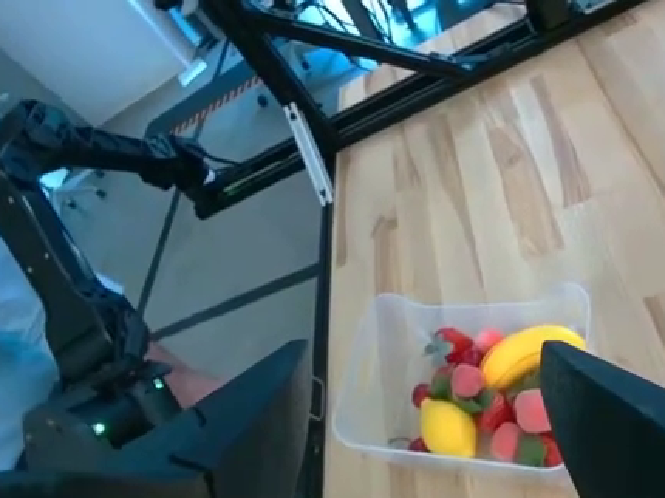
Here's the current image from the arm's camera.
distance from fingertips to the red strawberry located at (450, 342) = 34.2 centimetres.
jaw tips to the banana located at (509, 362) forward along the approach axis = 26.4 centimetres.
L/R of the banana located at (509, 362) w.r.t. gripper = Right.
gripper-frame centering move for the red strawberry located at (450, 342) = 3.9 centimetres to the right, 15.5 centimetres down.
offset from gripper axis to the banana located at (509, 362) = 8.3 centimetres to the right, 15.4 centimetres down.
